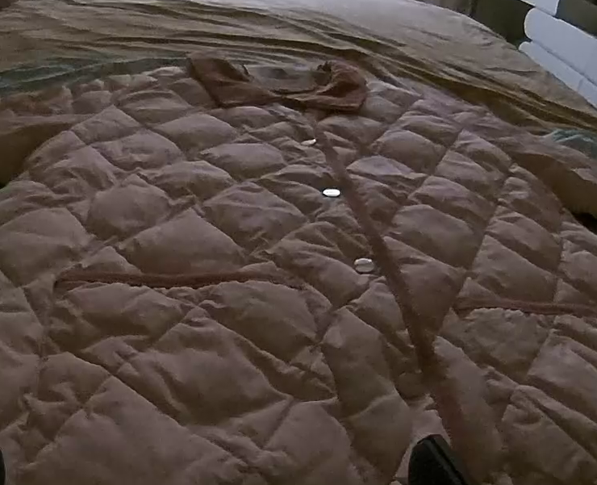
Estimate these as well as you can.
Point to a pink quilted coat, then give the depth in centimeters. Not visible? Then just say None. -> (221, 294), 26.4 centimetres
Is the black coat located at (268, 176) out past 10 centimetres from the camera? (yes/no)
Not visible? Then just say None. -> None
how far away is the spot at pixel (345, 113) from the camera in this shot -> 55.6 centimetres
